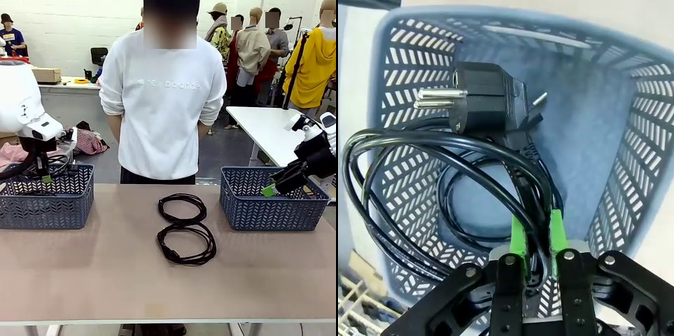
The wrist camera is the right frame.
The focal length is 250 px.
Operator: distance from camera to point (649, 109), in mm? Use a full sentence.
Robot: The estimated depth of point (649, 109) from the camera is 182 millimetres.
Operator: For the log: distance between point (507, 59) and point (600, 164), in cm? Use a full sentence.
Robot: A string stretched from point (507, 59) to point (600, 164) would measure 15.3 centimetres.
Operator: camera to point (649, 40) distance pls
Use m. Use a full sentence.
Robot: Point (649, 40) has a depth from the camera of 0.212 metres.
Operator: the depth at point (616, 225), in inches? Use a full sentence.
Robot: From where the picture was taken, point (616, 225) is about 8.1 inches away.
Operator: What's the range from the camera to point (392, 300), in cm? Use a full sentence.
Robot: The z-distance from the camera to point (392, 300) is 208.2 centimetres.
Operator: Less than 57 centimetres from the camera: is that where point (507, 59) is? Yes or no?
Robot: yes
